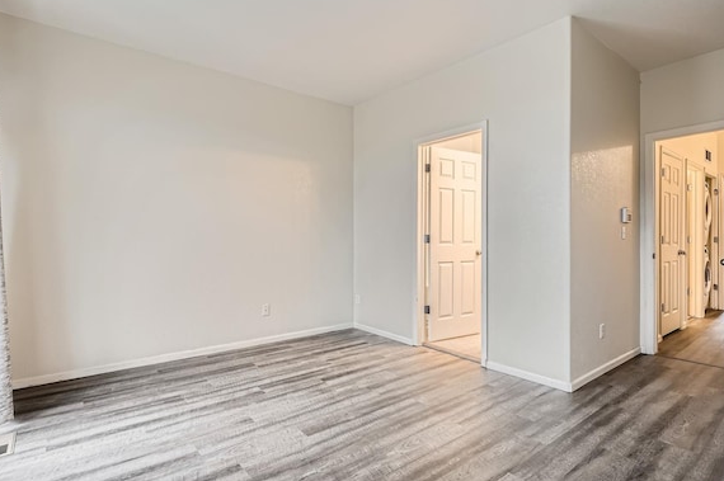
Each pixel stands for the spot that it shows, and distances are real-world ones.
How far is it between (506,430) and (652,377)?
1.71m

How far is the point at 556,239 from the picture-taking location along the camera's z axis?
9.74 feet

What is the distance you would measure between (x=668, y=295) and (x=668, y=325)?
1.14ft

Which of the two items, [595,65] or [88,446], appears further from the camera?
[595,65]

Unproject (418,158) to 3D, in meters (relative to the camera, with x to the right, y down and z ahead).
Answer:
(0.59, -0.85, 4.11)

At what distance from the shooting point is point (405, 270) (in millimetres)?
4241

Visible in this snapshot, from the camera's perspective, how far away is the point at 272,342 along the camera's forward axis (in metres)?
4.22

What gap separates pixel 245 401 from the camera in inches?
109

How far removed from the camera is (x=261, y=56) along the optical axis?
11.7 feet

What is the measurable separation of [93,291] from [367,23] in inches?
119

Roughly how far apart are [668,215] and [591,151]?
1.90 m

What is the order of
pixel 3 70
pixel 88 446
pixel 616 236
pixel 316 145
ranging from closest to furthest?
1. pixel 88 446
2. pixel 3 70
3. pixel 616 236
4. pixel 316 145

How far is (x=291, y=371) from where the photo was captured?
3.36 meters

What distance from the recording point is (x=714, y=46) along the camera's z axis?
10.8ft

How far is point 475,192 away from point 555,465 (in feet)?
10.3

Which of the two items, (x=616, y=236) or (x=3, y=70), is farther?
(x=616, y=236)

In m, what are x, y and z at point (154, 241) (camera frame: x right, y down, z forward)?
(-1.82, 0.01, 3.54)

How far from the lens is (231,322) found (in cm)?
397

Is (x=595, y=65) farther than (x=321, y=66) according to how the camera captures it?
No

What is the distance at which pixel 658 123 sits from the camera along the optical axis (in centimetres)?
370

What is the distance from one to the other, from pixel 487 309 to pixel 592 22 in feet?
7.77

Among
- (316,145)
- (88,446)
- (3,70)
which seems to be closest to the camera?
(88,446)

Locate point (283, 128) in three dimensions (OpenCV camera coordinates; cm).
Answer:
(-85, -121, 433)
